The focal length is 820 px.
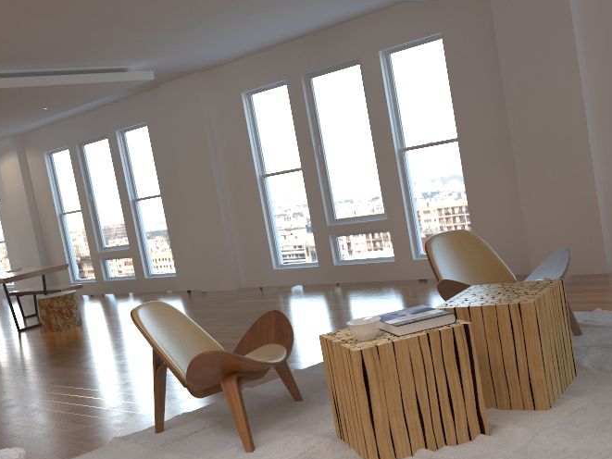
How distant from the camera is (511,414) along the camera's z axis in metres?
3.85

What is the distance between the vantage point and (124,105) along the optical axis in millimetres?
11304

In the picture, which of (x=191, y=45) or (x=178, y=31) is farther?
(x=191, y=45)

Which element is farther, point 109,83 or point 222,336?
point 109,83

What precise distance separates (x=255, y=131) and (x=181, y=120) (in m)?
1.11

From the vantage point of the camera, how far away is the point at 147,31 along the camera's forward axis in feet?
23.2

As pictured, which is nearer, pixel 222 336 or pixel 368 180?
pixel 222 336

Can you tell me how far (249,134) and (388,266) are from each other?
2409mm

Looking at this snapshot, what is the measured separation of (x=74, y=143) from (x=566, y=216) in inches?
308

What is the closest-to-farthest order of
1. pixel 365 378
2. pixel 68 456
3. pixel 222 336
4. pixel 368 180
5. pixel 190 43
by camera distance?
pixel 365 378
pixel 68 456
pixel 222 336
pixel 190 43
pixel 368 180

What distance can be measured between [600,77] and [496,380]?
384 cm

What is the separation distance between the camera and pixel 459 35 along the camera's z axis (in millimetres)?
7669

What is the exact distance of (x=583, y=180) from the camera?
22.9 feet

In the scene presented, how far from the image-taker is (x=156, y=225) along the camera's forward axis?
1143 centimetres

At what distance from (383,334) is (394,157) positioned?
4926 millimetres

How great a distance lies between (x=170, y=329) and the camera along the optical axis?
4.49 m

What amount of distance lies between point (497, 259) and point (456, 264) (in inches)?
10.9

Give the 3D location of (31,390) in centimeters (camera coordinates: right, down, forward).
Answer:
(-215, 126, 631)

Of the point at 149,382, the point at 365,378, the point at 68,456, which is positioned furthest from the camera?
the point at 149,382

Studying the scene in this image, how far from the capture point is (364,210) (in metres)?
8.87

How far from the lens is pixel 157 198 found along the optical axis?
11292 mm

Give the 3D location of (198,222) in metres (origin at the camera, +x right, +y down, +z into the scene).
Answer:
(-1.37, -0.09, 10.47)

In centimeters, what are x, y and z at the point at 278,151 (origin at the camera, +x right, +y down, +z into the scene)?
(-33, -91, 964)
